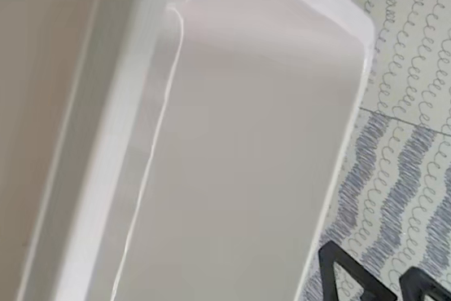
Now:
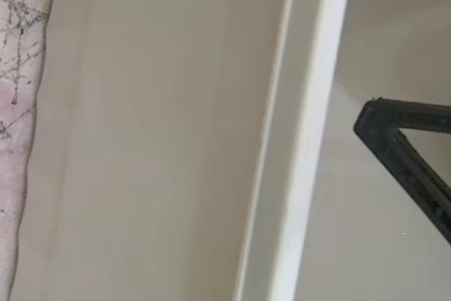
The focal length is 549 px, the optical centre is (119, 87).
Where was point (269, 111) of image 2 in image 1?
[23, 270]
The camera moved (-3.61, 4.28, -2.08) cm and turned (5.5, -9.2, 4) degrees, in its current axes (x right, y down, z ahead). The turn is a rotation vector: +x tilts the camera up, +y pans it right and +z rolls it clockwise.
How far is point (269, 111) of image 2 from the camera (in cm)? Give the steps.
Same point in image 1: (23, 270)
Lens distortion: small, but non-square pixels can throw off triangulation
Depth by eye ≈ 13.5 cm
